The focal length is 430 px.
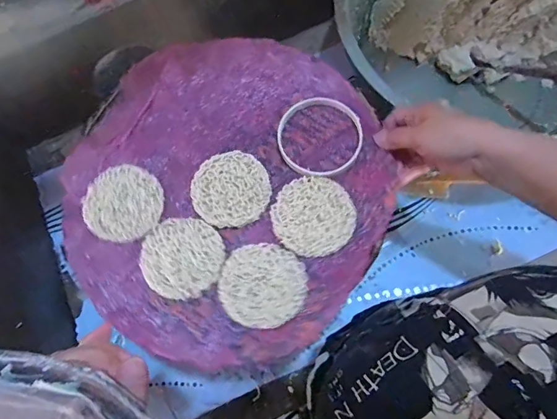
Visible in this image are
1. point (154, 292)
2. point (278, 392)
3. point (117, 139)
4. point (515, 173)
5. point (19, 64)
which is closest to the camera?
point (515, 173)

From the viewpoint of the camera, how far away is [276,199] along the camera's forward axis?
435mm

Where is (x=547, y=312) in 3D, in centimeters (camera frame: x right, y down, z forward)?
(18.3, 7.0, 29.2)

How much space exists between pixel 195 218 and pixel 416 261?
1.116 ft

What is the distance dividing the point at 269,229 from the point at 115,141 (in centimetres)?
20.1

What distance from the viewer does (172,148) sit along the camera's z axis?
18.49 inches

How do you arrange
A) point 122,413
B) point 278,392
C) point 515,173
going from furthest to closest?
point 278,392 → point 515,173 → point 122,413

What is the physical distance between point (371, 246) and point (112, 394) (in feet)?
0.886

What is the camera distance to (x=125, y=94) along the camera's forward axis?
1.599 feet

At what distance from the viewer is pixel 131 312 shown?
41.1 cm

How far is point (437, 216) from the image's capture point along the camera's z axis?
63.0cm

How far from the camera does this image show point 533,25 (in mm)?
660

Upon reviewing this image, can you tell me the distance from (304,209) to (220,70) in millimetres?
193

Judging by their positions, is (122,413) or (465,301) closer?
(122,413)

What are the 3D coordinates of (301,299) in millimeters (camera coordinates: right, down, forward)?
(21, 82, 395)

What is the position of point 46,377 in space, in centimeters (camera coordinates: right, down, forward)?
(-11.0, 8.0, 20.4)

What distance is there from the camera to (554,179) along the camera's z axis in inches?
14.24

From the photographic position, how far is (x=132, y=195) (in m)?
0.446

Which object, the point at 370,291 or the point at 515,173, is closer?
the point at 515,173

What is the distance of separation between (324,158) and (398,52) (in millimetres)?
375

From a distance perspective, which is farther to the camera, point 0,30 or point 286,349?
point 0,30

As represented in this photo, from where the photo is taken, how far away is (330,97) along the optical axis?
0.463 metres

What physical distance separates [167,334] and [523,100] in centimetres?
63.2
